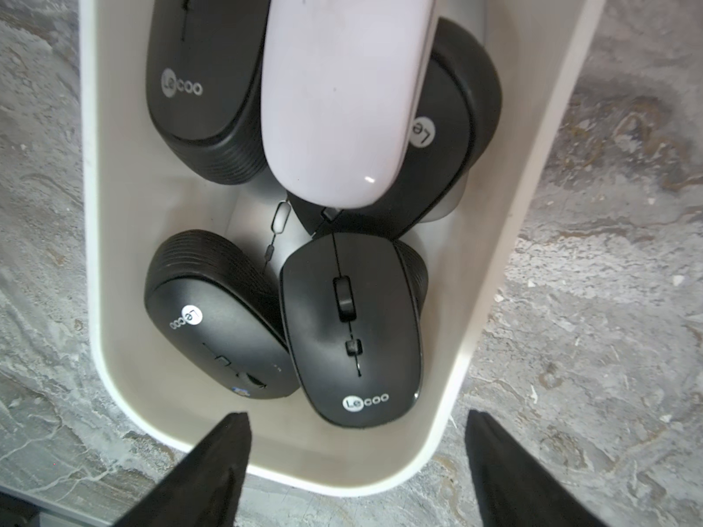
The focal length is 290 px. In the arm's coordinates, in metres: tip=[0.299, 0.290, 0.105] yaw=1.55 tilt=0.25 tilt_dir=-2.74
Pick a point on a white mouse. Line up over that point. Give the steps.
White mouse: at (338, 90)
Going straight down, the gripper lands at: (369, 370)
Error right in the picture ≈ -0.009 m
Error up in the picture ≈ 0.097 m
Picture right, in the arm's axes = (cos(yaw), sin(yaw)) = (cos(1.55), sin(1.55)) = (0.021, 1.000)
Picture up, in the arm's axes = (-sin(yaw), cos(yaw)) = (-1.000, 0.021)
Move = error right × picture right + error up × picture up = -0.009 × (0.021, 1.000) + 0.097 × (-1.000, 0.021) = (-0.097, -0.007) m
Target = tip + move = (0.299, 0.290) + (-0.097, -0.007) = (0.202, 0.283) m
Distance to move = √((-0.097)² + (-0.007)²) = 0.097 m
Lined up before the move (within 0.02 m)? 0.097 ≥ 0.02, so no
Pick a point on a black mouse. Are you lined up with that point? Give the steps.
Black mouse: at (457, 106)
Going straight down, the gripper lands at: (369, 370)
Error right in the picture ≈ 0.030 m
Error up in the picture ≈ 0.097 m
Picture right, in the arm's axes = (cos(yaw), sin(yaw)) = (cos(1.55), sin(1.55)) = (0.021, 1.000)
Picture up, in the arm's axes = (-sin(yaw), cos(yaw)) = (-1.000, 0.021)
Move = error right × picture right + error up × picture up = 0.030 × (0.021, 1.000) + 0.097 × (-1.000, 0.021) = (-0.096, 0.032) m
Target = tip + move = (0.299, 0.290) + (-0.096, 0.032) = (0.203, 0.322) m
Distance to move = √((-0.096)² + 0.032²) = 0.101 m
Lined up (within 0.02 m)? 0.101 ≥ 0.02, so no
